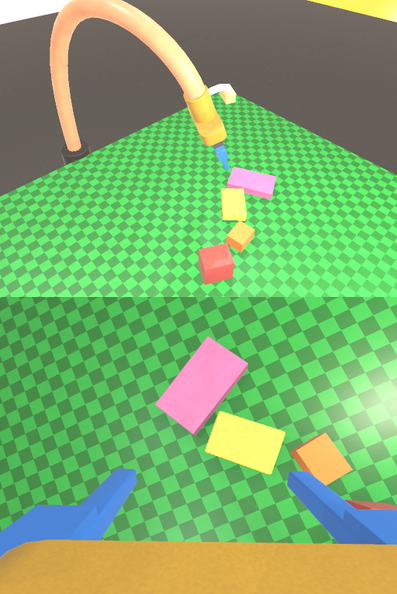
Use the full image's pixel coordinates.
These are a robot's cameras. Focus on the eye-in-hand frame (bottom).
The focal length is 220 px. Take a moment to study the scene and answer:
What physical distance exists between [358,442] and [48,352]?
0.527 meters

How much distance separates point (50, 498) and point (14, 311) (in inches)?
14.03

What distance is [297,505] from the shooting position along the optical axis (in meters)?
0.317

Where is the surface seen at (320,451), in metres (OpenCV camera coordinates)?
(0.159, 0.008, 0.289)

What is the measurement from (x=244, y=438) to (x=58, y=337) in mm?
374

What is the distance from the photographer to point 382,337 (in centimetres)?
32.0

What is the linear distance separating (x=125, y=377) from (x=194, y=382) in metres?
0.125

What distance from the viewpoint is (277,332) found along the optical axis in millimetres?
342

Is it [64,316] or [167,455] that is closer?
[167,455]

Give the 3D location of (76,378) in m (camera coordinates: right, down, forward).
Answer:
(-0.211, -0.117, 0.383)

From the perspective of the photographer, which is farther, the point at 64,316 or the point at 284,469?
the point at 64,316

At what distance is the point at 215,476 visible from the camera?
13.27 inches

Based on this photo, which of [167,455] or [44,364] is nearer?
[167,455]

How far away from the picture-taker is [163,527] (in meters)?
0.341

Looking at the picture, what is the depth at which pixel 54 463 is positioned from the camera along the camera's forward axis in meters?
0.376

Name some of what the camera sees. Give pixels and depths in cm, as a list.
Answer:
- sponge (245, 442): 30.5 cm
- box (202, 385): 32.6 cm
- block (321, 459): 28.8 cm

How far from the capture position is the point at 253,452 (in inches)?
11.90

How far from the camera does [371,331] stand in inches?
12.73
